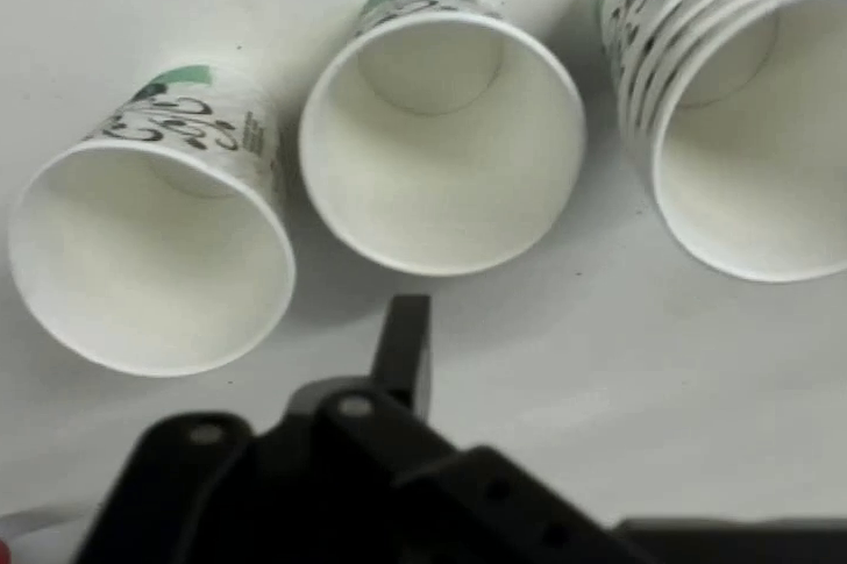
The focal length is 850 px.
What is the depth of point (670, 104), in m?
0.218
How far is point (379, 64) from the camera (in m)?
0.353
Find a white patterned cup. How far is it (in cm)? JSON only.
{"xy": [154, 259], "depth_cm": 33.1}
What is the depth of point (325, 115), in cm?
27.0
